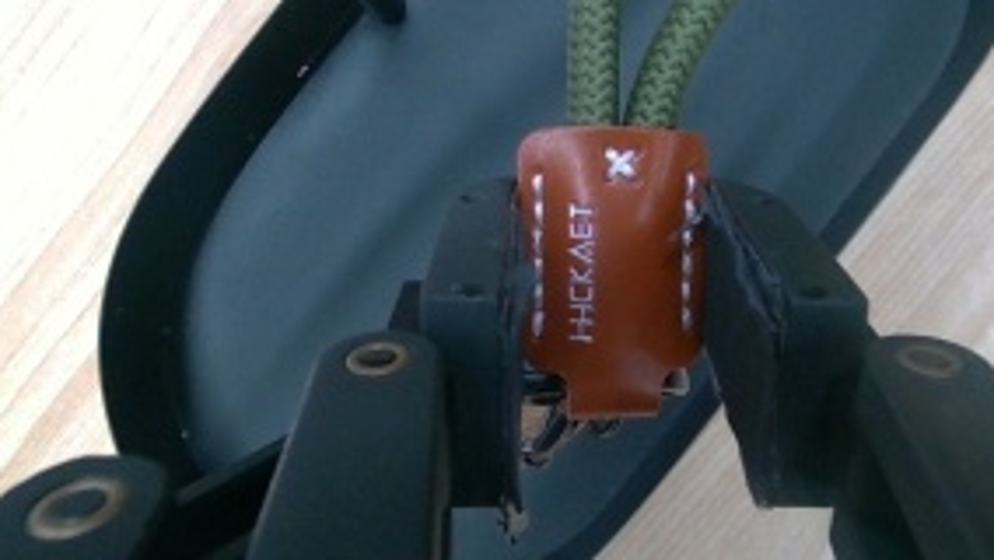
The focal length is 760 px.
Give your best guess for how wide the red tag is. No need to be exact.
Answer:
Best guess: 2 centimeters.
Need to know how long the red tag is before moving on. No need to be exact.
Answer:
I'd guess 4 centimeters.
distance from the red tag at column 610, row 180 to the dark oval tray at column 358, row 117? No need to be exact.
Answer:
About 15 centimeters, straight-line.
